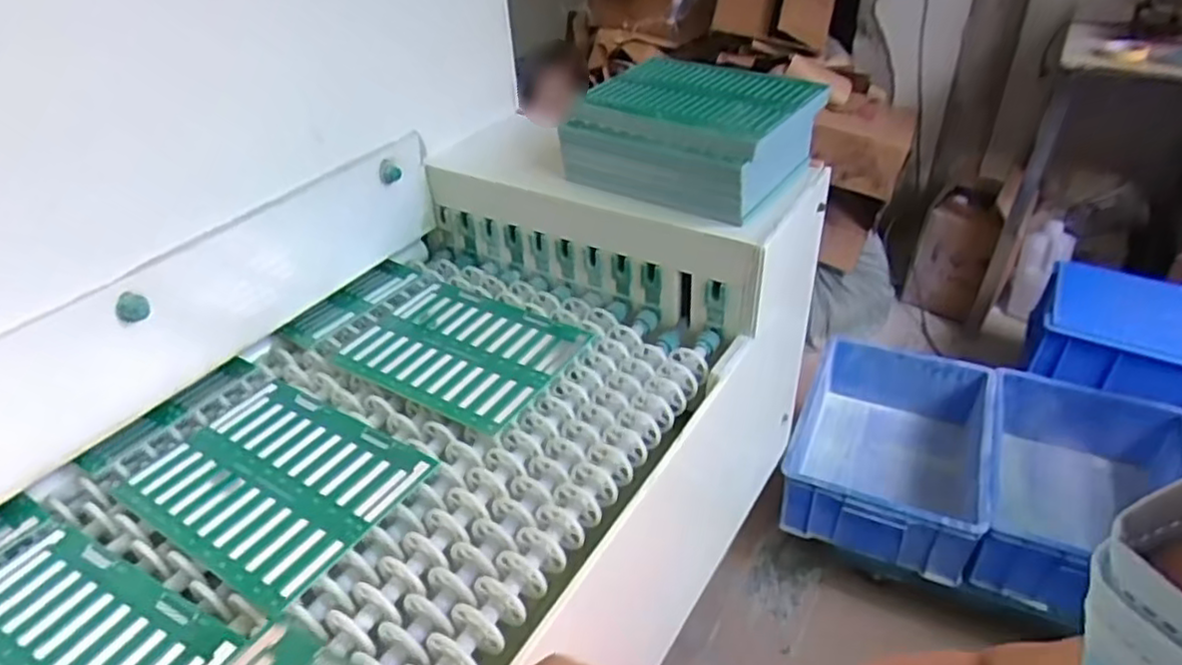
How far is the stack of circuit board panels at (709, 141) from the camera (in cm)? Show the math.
Edge pixels: (575, 105), (807, 164)
Actual span ≈ 25.0 cm
Span in the image = √((807 − 575)² + (164 − 105)²) = 239 px
Focal length ≈ 710 px
Depth = focal length × actual span / span in the image = 710 × 25.0 / 239 = 74.3 cm
